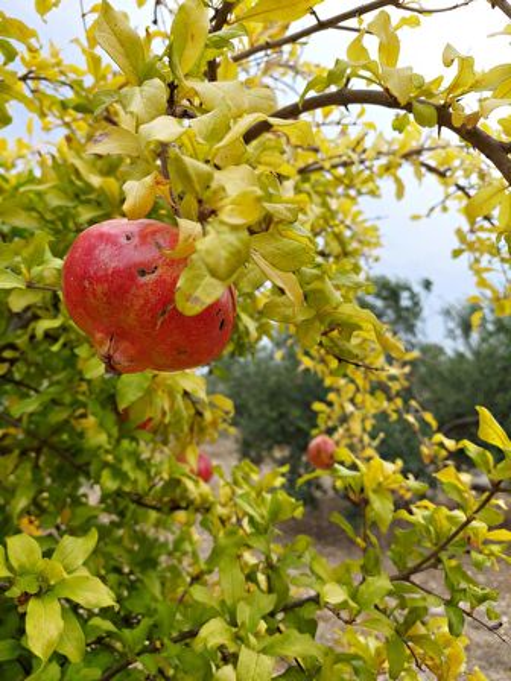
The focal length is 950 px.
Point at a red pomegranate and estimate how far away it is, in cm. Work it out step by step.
Pixel: (140, 300)
Edges: (76, 239), (207, 362)
Size in pixels = √((207 - 76)² + (362 - 239)²) = 180 px
True size ≈ 9.4 cm
Distance from the camera = focal length · true size / size in pixels = 950 · 9.4 / 180 = 49.6 cm
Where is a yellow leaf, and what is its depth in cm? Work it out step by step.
Pixel: (385, 40)
Edges: (379, 12), (393, 67)
Size in pixels = √((393 - 379)² + (67 - 12)²) = 57 px
True size ≈ 3.6 cm
Distance from the camera = focal length · true size / size in pixels = 950 · 3.6 / 57 = 60.0 cm
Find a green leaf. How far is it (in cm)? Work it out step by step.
Pixel: (234, 98)
Edges: (187, 84), (276, 104)
Size in pixels = √((276 - 187)² + (104 - 84)²) = 91 px
True size ≈ 4.7 cm
Distance from the camera = focal length · true size / size in pixels = 950 · 4.7 / 91 = 49.1 cm
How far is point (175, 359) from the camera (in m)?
0.507
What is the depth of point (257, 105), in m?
0.529
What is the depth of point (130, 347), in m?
0.512
